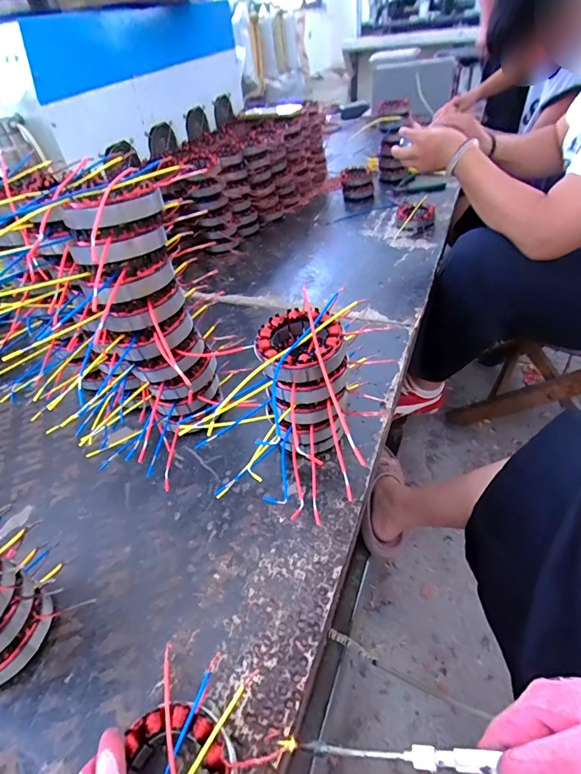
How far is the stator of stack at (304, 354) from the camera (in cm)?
39.7
